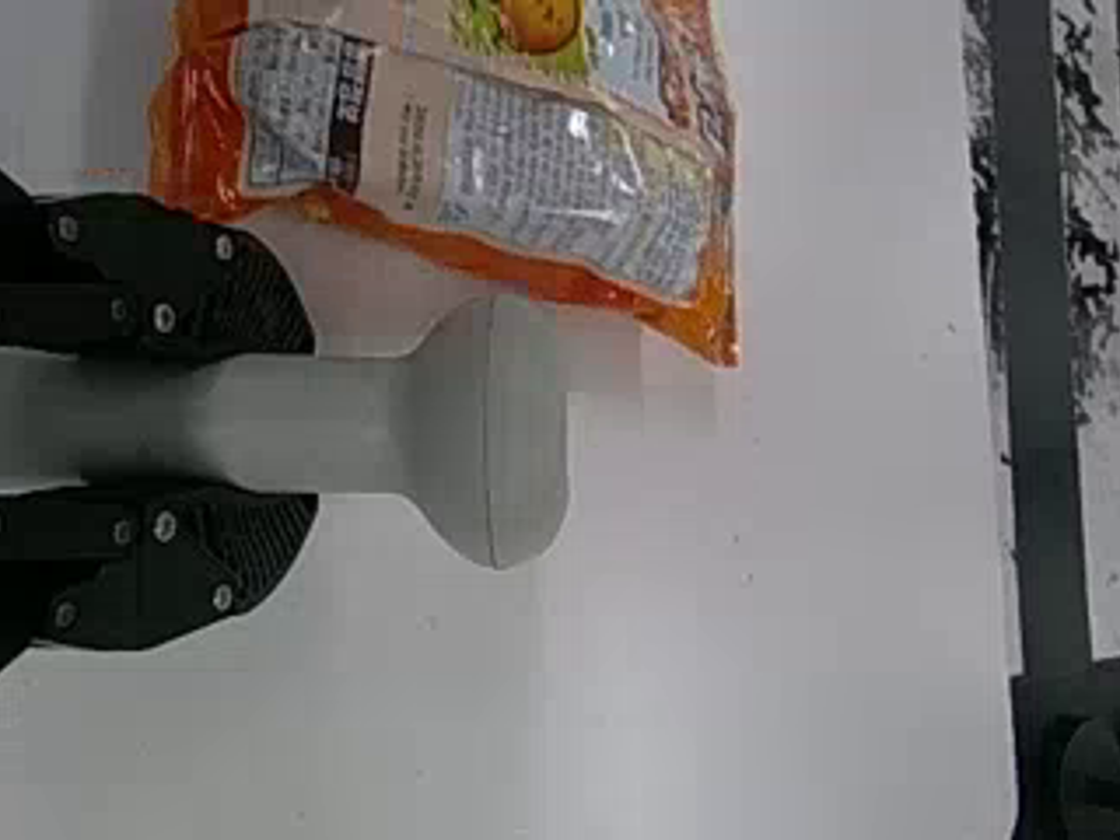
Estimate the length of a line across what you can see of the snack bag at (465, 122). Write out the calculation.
Physical size ≈ 20.5 cm
Edges: (181, 41), (730, 198)
Size in pixels = sqrt((730 - 181)^2 + (198 - 41)^2) = 571 px
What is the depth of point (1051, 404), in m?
1.97
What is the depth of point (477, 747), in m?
0.29
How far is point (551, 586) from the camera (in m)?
0.31
